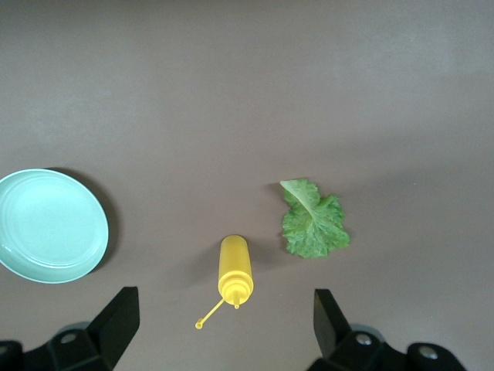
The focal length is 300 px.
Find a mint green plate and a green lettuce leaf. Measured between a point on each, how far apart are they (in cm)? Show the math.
Mint green plate: pixel (54, 224), depth ~ 50.4 cm
Green lettuce leaf: pixel (312, 223), depth ~ 51.5 cm
Gap across the image ~ 44.1 cm
Depth gap = 51.5 - 50.4 = 1.1 cm
Distance = sqrt(gap across the image**2 + depth gap**2) = sqrt(44.1**2 + 1.1**2) = 44.1 cm
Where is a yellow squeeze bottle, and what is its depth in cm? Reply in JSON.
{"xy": [235, 282], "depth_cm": 38.9}
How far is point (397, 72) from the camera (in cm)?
48.2
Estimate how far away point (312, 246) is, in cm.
53.0
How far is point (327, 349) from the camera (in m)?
0.122
